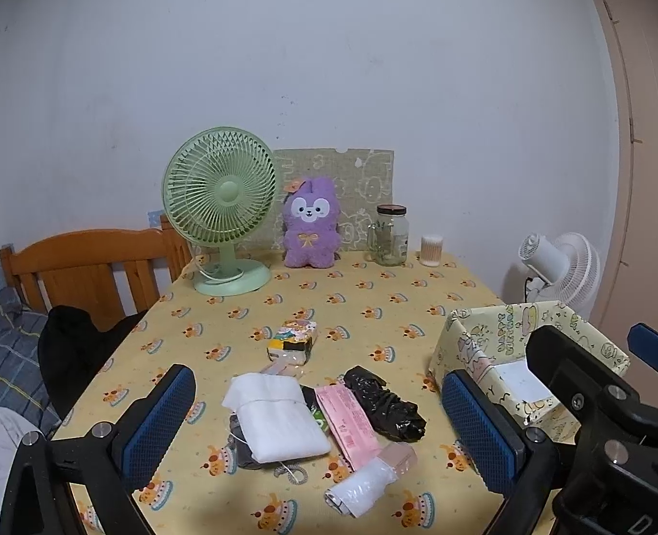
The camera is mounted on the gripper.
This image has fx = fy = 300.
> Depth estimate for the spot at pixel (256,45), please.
Roughly 0.591 meters from the viewpoint.
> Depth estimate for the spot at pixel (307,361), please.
Roughly 0.380 meters from the viewpoint.
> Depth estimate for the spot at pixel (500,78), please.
Roughly 0.653 meters from the viewpoint.
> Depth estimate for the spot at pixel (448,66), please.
Roughly 0.643 meters from the viewpoint.
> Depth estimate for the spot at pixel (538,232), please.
Roughly 0.839 meters from the viewpoint.
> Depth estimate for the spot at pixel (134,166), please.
Roughly 0.662 meters from the viewpoint.
